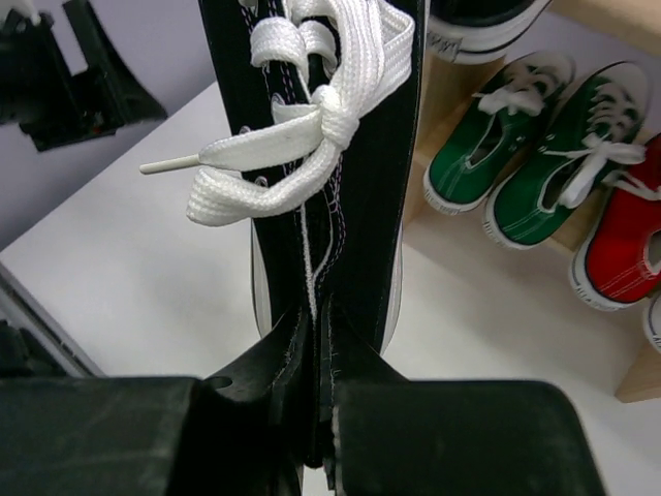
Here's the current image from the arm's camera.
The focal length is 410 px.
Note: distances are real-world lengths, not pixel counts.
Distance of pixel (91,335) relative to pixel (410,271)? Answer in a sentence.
Going straight from pixel (410,271) to pixel (91,335) covers 493mm.
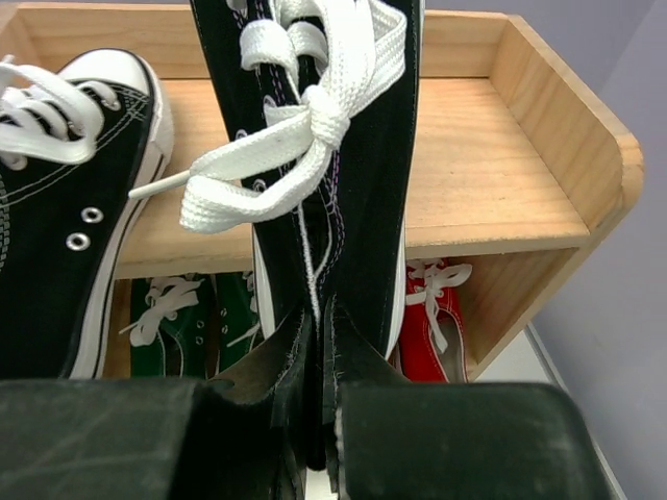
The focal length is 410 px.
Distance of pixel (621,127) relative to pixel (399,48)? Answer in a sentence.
Going straight from pixel (399,48) to pixel (621,127) covers 204mm.
